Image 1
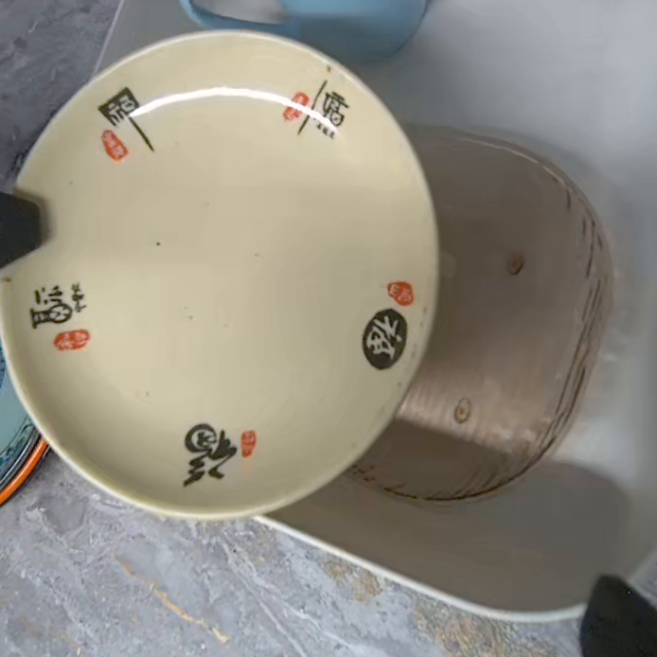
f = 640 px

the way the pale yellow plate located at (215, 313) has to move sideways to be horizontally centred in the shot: right.
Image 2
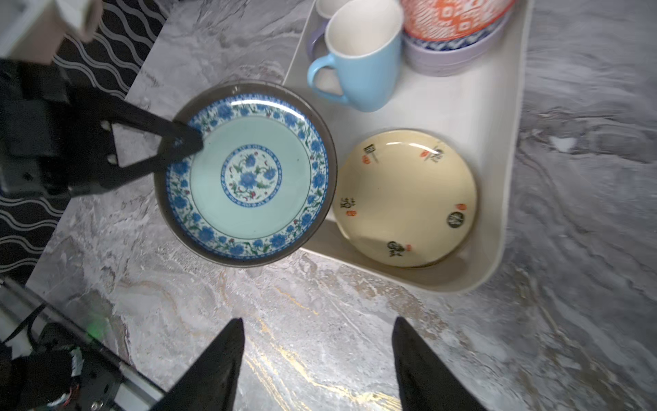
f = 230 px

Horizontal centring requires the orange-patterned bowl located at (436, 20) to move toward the left.
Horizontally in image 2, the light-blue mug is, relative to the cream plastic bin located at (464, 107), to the left.
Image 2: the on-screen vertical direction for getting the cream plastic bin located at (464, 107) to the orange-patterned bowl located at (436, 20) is up
